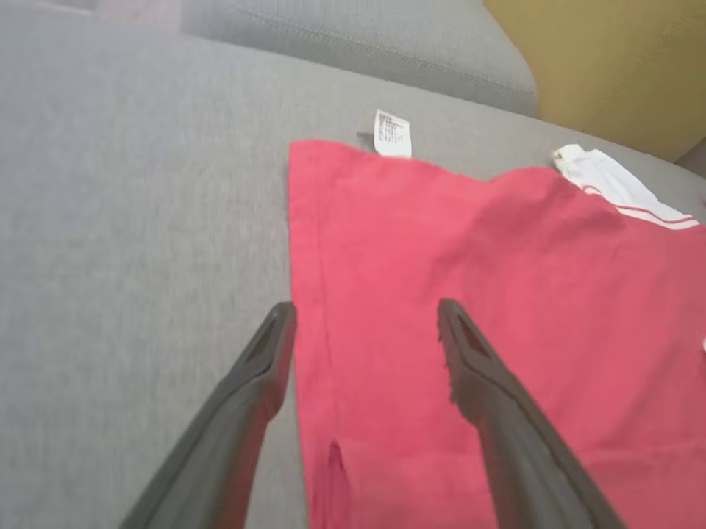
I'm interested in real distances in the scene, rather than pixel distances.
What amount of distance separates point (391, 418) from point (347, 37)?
483 millimetres

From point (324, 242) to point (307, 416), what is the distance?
8.8 cm

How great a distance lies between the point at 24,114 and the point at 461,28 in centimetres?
59.4

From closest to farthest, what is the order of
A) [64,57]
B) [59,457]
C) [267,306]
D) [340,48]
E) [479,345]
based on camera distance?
1. [479,345]
2. [59,457]
3. [267,306]
4. [64,57]
5. [340,48]

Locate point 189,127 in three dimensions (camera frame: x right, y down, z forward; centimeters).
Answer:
(-9.9, -8.3, 22.3)

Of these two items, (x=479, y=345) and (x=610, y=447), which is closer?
(x=479, y=345)

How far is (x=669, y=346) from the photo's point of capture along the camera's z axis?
0.228m

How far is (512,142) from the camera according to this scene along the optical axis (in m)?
0.344

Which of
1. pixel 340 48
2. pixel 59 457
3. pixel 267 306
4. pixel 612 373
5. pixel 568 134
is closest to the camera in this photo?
pixel 59 457

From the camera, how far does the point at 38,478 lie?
114 millimetres

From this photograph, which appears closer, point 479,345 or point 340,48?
point 479,345

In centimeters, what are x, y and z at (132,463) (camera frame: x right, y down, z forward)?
(-7.8, 7.1, 12.4)

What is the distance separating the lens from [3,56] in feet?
0.730

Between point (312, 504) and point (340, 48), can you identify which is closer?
point (312, 504)

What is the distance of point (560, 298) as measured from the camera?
8.83 inches

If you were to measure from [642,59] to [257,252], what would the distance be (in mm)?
659

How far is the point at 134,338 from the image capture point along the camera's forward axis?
145 millimetres

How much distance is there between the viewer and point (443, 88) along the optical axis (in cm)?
53.5

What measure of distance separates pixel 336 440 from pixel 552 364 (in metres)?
0.130

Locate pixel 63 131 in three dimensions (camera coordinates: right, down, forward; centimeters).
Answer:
(-15.6, -7.2, 19.6)

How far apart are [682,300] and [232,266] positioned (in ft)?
1.051

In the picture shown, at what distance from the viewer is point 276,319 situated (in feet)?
0.318

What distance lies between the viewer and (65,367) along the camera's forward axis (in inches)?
5.25
